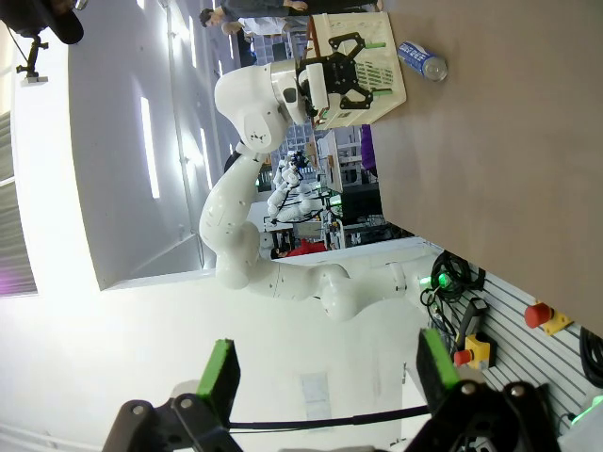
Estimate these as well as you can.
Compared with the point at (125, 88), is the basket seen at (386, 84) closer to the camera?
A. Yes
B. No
A
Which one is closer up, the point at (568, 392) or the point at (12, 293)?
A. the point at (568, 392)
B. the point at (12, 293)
A
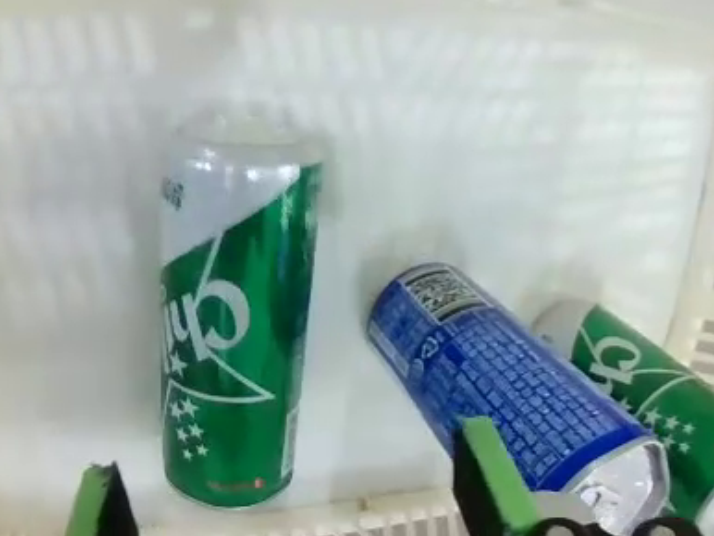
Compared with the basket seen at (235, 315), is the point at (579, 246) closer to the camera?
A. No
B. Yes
A
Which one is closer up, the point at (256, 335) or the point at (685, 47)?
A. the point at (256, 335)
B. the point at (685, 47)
A
